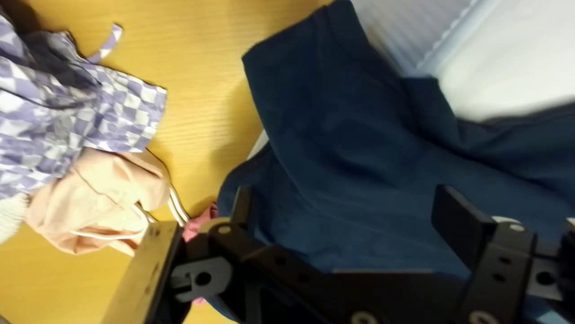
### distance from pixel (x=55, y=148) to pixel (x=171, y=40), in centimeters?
Around 15.1 centimeters.

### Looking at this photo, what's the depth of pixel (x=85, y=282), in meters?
That's 0.544 meters.

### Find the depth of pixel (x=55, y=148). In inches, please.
It's 12.4 inches away.

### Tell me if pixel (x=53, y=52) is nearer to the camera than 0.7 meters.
yes

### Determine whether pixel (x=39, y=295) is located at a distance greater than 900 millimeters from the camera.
no

